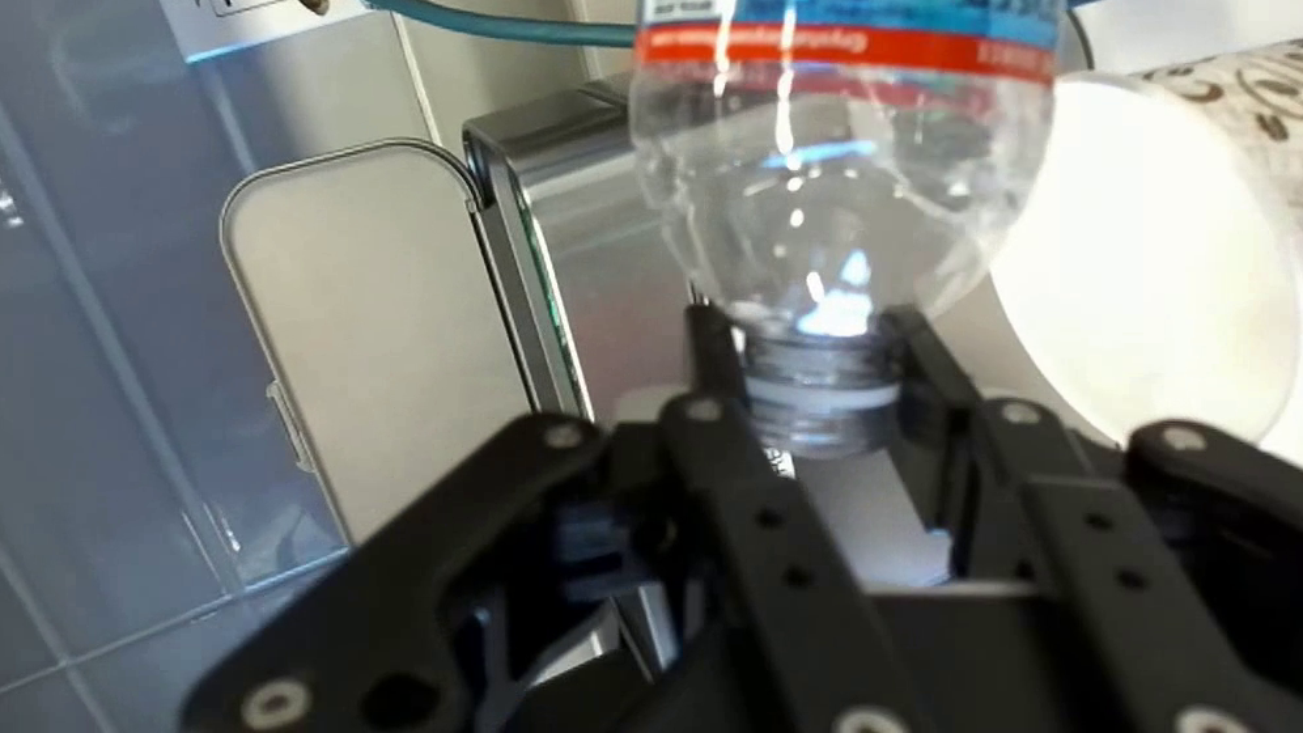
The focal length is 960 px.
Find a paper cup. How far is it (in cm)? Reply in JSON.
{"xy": [1227, 257], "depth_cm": 18.1}
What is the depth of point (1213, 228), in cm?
18.2
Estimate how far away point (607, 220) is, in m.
0.30
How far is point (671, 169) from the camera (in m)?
0.15
